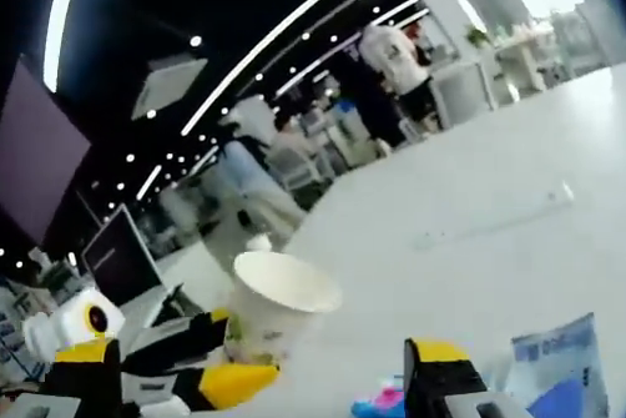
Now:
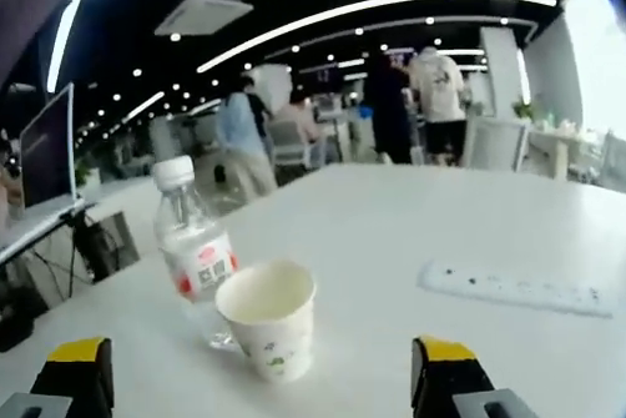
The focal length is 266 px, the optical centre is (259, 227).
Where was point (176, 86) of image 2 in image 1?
[169, 155]
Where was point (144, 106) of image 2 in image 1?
[147, 184]
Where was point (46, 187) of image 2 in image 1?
[128, 287]
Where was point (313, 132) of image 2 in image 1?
[310, 149]
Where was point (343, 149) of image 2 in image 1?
[342, 149]
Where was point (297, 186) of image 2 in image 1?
[322, 208]
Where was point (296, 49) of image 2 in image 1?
[259, 77]
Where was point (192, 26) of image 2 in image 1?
[163, 99]
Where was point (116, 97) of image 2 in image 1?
[120, 187]
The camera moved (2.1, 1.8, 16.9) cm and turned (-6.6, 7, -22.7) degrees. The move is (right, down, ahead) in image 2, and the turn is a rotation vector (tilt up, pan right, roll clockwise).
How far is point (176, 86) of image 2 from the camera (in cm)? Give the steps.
In image 1: (169, 155)
Lens distortion: too large to triangulate
Depth by eye ≈ 454.5 cm
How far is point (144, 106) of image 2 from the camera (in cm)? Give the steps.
In image 1: (147, 184)
Lens distortion: too large to triangulate
Depth by eye ≈ 428.9 cm
